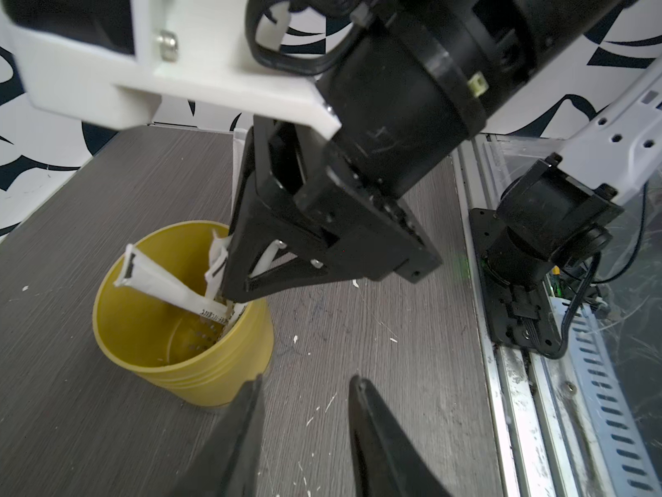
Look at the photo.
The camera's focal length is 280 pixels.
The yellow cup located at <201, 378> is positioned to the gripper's left.
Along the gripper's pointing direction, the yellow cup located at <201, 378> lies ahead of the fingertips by seven centimetres.
